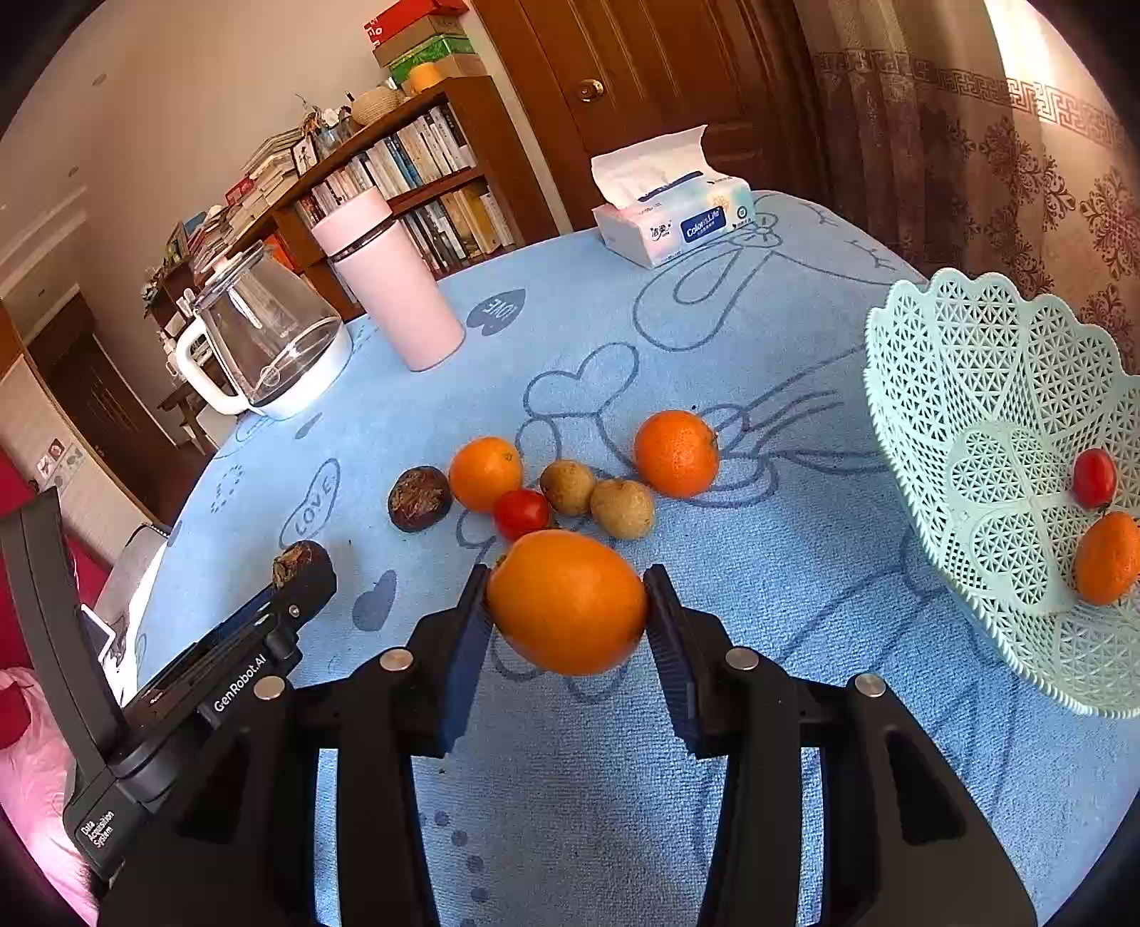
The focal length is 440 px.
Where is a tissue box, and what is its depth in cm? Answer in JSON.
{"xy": [678, 217], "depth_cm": 31.4}
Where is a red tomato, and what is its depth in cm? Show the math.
Position in the image: (520, 513)
Opposite edges: (495, 522), (546, 501)
Size in pixels = √((546 − 495)² + (522 − 501)²) = 55 px
Real size ≈ 2.6 cm
Distance from the camera = focal length × real size ÷ size in pixels = 440 × 2.6 ÷ 55 = 20.8 cm
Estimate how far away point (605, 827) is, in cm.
11.3
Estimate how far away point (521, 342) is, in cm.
32.5
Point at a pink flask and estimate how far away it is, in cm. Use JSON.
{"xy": [370, 249], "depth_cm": 28.2}
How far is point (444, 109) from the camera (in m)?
0.82
